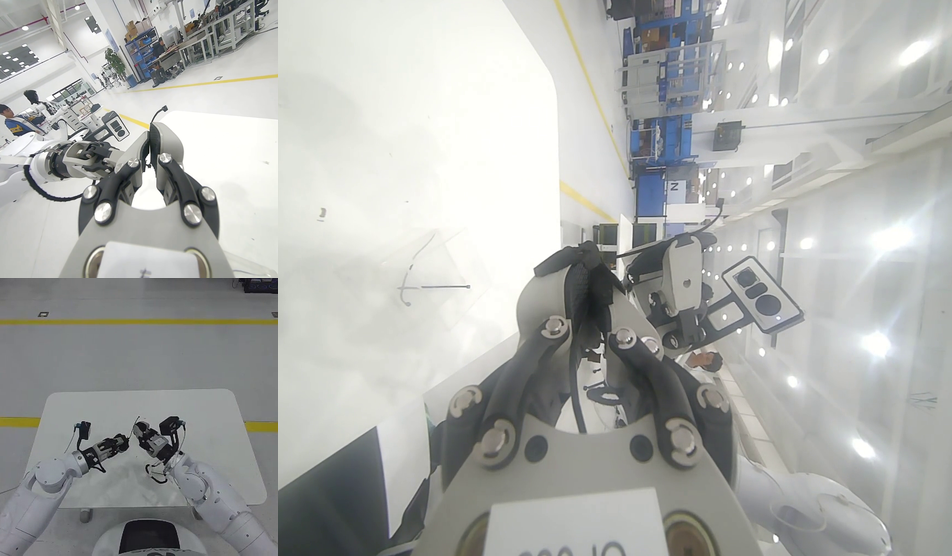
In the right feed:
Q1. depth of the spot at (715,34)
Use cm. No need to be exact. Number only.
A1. 494

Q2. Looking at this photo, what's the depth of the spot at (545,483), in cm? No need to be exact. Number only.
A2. 5

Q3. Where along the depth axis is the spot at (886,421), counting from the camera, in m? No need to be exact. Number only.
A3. 3.73

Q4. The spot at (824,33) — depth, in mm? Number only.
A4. 4249

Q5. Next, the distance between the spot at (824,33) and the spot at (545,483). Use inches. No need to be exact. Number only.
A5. 266

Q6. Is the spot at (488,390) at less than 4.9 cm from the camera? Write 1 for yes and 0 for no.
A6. 0

